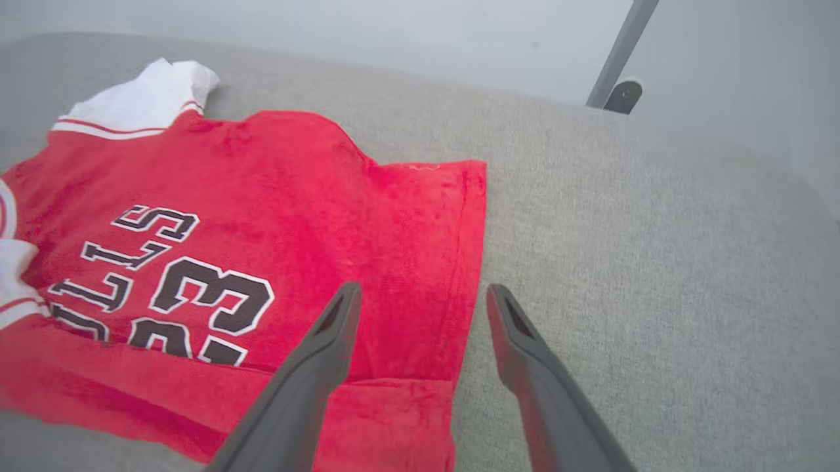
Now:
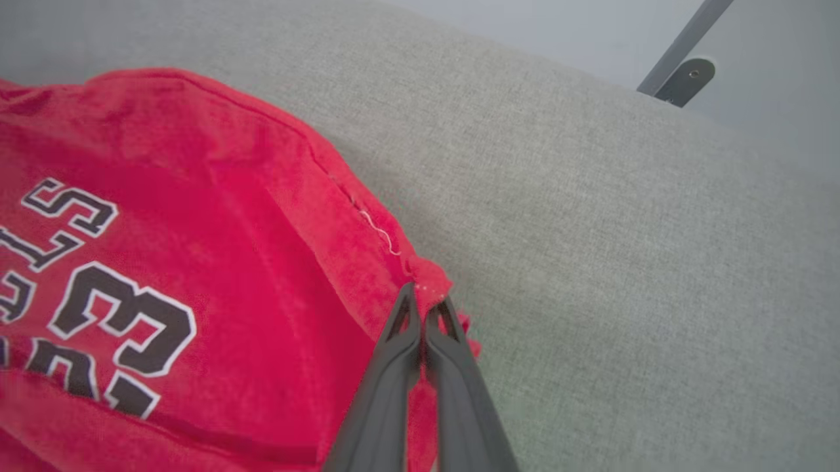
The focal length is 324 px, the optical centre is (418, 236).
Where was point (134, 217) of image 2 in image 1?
[213, 221]
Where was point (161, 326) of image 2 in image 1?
[245, 296]
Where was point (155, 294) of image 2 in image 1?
[237, 274]
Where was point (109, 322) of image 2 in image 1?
[199, 300]
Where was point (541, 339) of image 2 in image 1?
[538, 269]
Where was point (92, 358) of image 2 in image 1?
[186, 329]
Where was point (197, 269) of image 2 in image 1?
[271, 251]
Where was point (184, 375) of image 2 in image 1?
[270, 324]
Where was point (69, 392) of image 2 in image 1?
[173, 353]
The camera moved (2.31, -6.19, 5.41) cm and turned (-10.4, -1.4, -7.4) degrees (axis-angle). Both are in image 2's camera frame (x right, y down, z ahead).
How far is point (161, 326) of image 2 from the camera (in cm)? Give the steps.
Match in image 1: (245, 296)
Lens distortion: small
With the camera's turn undone = (245, 296) rotated by (10.4, 1.4, 7.4) degrees = (254, 215)
Parallax in y = 215 − 326 = -111 px
Pixels from centre = 215 − 236 = -21 px
Depth = (focal length × move down − pixels from centre × move ahead) ÷ parallax = (324 × (-6.19) − (-21) × 5.41) ÷ (-111) = (-2005.56 − (-113.61)) ÷ (-111) = -1891.95 ÷ (-111) = 17.0 cm
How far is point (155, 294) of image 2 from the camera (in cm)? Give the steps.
Match in image 1: (237, 274)
Lens distortion: small
With the camera's turn undone = (237, 274) rotated by (10.4, 1.4, 7.4) degrees = (247, 192)
Parallax in y = 192 − 294 = -102 px
Pixels from centre = 192 − 236 = -44 px
Depth = (focal length × move down − pixels from centre × move ahead) ÷ parallax = (324 × (-6.19) − (-44) × 5.41) ÷ (-102) = (-2005.56 − (-238.04)) ÷ (-102) = -1767.52 ÷ (-102) = 17.3 cm
